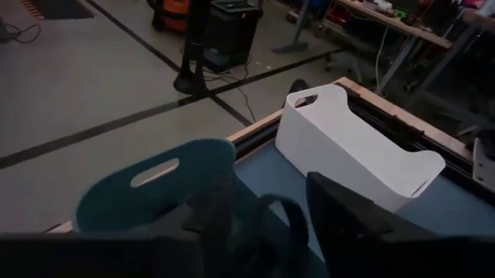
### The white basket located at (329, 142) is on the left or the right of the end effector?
Right.

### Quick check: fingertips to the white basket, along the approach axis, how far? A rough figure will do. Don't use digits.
Eighteen centimetres.

